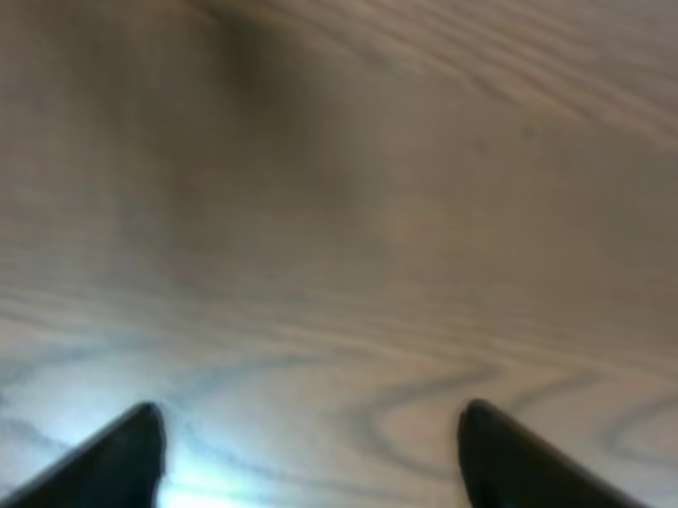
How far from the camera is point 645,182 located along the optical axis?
36.8cm

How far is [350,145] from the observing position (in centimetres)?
28.9

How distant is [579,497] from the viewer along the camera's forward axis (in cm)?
6.2

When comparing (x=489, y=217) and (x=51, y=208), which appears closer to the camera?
(x=51, y=208)

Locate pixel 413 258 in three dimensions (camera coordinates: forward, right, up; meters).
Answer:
(0.300, 0.046, -0.003)

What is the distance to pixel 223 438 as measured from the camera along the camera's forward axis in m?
0.256

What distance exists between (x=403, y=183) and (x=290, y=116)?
0.265ft

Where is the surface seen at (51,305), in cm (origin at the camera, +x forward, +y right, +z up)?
(23.1, -14.5, -2.6)

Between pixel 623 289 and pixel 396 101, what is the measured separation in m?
0.217

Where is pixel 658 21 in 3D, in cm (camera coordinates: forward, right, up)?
(37.9, 24.6, 18.0)

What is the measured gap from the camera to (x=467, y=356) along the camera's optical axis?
0.310 metres

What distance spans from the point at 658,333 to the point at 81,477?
0.410 m

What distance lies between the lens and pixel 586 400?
0.340 metres

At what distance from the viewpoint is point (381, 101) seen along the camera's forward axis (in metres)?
0.297

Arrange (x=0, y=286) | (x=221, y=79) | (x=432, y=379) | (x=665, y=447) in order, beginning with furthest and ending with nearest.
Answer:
(x=665, y=447) → (x=432, y=379) → (x=221, y=79) → (x=0, y=286)

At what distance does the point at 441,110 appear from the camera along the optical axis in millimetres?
311

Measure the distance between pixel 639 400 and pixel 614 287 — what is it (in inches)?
3.36

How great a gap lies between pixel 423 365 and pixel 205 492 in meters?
0.146

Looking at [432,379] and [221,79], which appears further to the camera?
[432,379]

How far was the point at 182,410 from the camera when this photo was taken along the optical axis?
0.250 metres

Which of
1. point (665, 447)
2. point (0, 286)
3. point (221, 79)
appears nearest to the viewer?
point (0, 286)

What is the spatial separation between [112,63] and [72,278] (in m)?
0.115

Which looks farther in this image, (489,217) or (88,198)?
(489,217)
